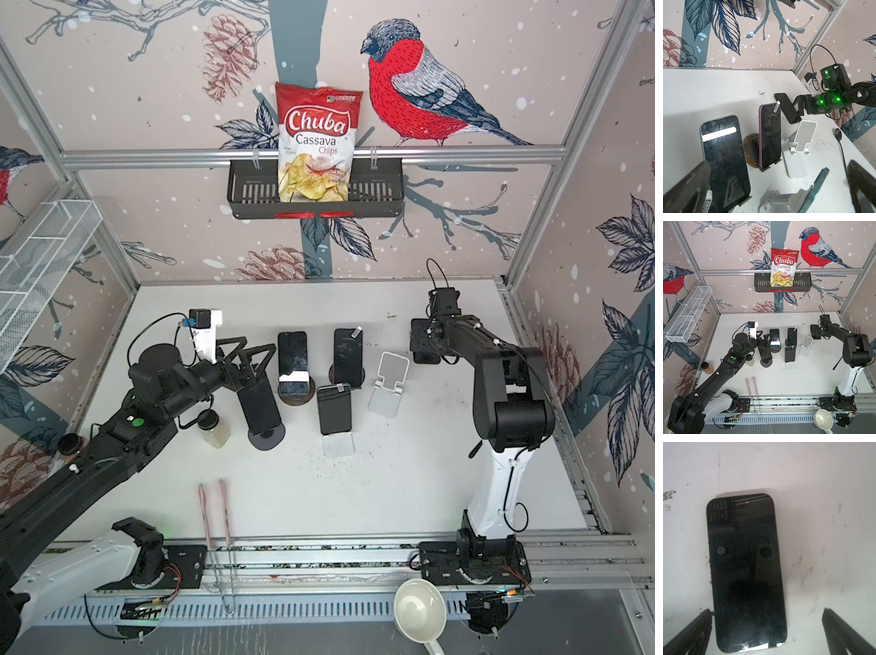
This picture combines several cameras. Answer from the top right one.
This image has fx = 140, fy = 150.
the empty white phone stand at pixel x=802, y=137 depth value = 16.3 in
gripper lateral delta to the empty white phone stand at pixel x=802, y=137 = Right by 3.2 in
